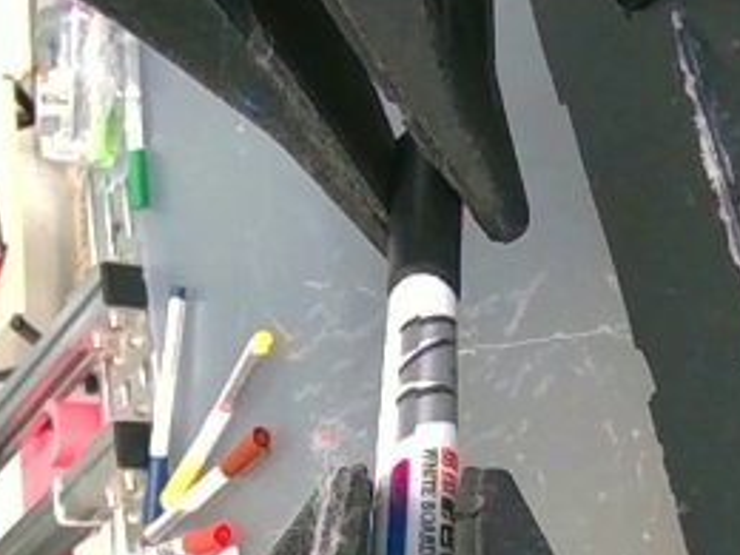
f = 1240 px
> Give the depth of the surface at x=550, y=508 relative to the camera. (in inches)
Around 17.7 inches.
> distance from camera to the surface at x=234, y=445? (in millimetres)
668 millimetres.
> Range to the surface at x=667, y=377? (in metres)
About 0.409 metres from the camera.
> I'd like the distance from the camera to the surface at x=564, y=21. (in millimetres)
Roughly 480 millimetres.
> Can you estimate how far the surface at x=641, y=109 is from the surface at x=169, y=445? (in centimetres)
Close to 39.7 centimetres.
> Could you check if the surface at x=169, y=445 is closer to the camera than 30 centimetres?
no
